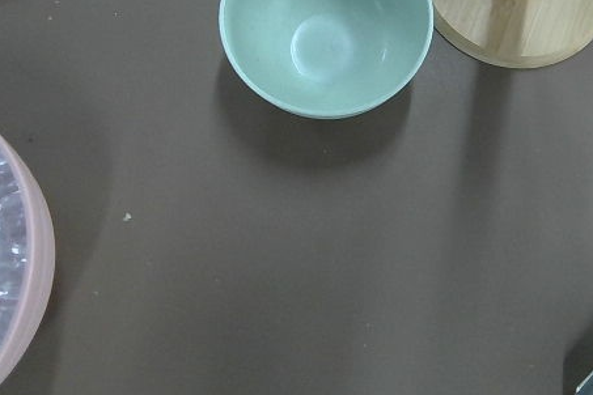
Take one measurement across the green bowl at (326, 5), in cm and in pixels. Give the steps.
True span ≈ 13.3 cm
Edges: (220, 20), (432, 20)
Span in pixels = 432 − 220 = 212 px
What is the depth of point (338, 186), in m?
0.41
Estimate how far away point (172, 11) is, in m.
0.44
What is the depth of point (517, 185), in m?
0.41
